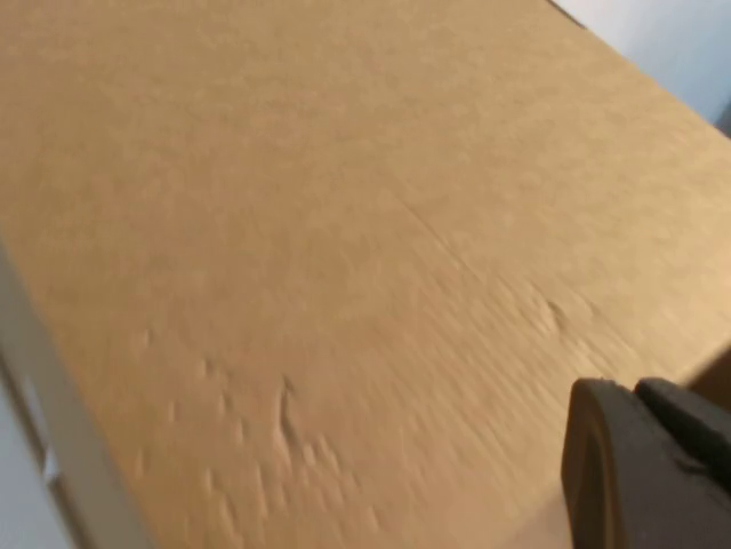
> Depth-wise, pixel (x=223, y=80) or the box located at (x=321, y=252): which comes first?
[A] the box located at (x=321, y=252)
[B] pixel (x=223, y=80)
[A] the box located at (x=321, y=252)
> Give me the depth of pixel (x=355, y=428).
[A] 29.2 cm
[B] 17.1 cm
[B] 17.1 cm
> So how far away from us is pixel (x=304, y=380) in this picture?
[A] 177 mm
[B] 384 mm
[A] 177 mm
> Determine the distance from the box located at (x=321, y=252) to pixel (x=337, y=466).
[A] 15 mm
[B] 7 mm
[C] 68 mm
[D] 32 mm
[C] 68 mm
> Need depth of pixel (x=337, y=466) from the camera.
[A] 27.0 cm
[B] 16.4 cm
[B] 16.4 cm
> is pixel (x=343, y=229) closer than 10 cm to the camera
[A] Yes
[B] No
[B] No
